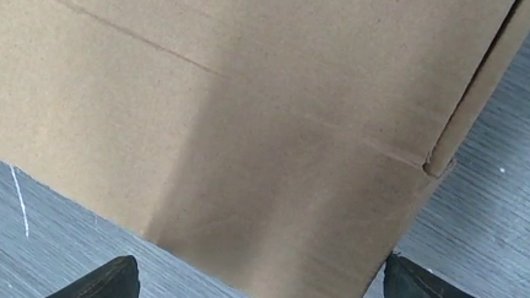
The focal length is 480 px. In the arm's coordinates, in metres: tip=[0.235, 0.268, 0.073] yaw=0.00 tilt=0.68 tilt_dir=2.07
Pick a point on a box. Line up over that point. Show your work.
Box: at (221, 65)
Spot straight below the gripper: (256, 263)
Error right in the picture ≈ -0.006 m
Error up in the picture ≈ 0.059 m
Picture right, in the arm's axes = (cos(yaw), sin(yaw)) = (cos(0.00), sin(0.00)) = (1.000, 0.000)
Picture up, in the arm's axes = (-sin(yaw), cos(yaw)) = (0.000, 1.000)
Move = error right × picture right + error up × picture up = -0.006 × (1.000, 0.000) + 0.059 × (0.000, 1.000) = (-0.006, 0.059) m
Target = tip + move = (0.235, 0.268) + (-0.006, 0.059) = (0.229, 0.327) m
Length of the move = √((-0.006)² + 0.059²) = 0.059 m
Lined up before moving (within 0.02 m)? 0.059 ≥ 0.02, so no
